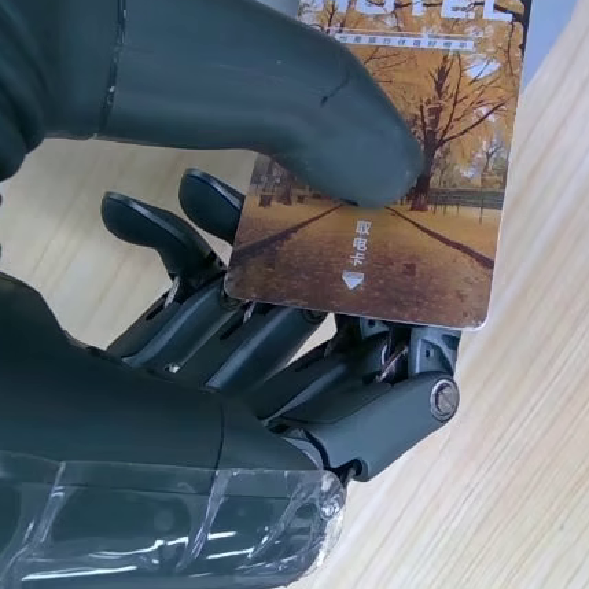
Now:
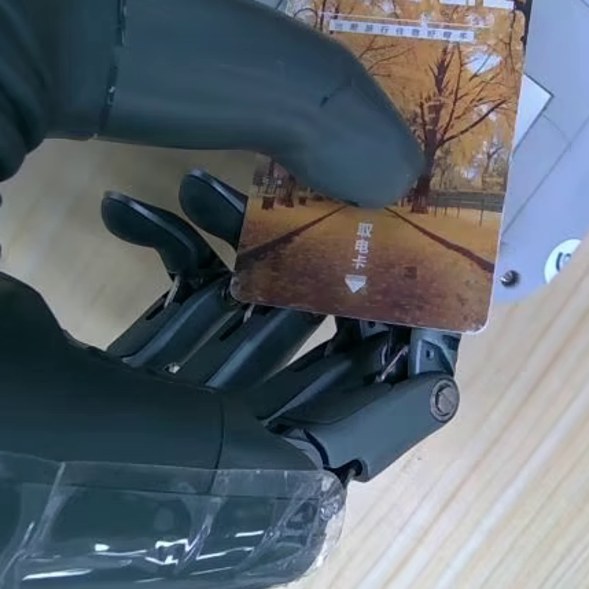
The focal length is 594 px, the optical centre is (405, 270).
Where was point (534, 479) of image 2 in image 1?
[481, 351]
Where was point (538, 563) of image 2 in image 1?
[489, 426]
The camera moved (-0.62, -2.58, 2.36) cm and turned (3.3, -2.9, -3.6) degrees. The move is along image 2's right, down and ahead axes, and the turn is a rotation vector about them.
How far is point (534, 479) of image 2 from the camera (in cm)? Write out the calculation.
In image 1: (481, 351)
Lens distortion: small
Without the rotation = (481, 351) rotated by (-3.3, 2.9, 3.6) degrees = (506, 393)
Disparity in y = 393 − 479 = -86 px
Pixels from centre = 393 − 270 = 123 px
Depth = (focal length × move down − pixels from centre × move ahead) / disparity = (594 × (-2.58) − 123 × 2.36) / (-86) = (-1532.52 − 290.28) / (-86) = -1822.8 / (-86) = 21.2 cm
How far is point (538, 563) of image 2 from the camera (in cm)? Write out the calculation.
In image 1: (489, 426)
Lens distortion: small
Without the rotation = (489, 426) rotated by (-3.3, 2.9, 3.6) degrees = (510, 471)
Disparity in y = 471 − 563 = -92 px
Pixels from centre = 471 − 270 = 201 px
Depth = (focal length × move down − pixels from centre × move ahead) / disparity = (594 × (-2.58) − 201 × 2.36) / (-92) = (-1532.52 − 474.36) / (-92) = -2006.88 / (-92) = 21.8 cm
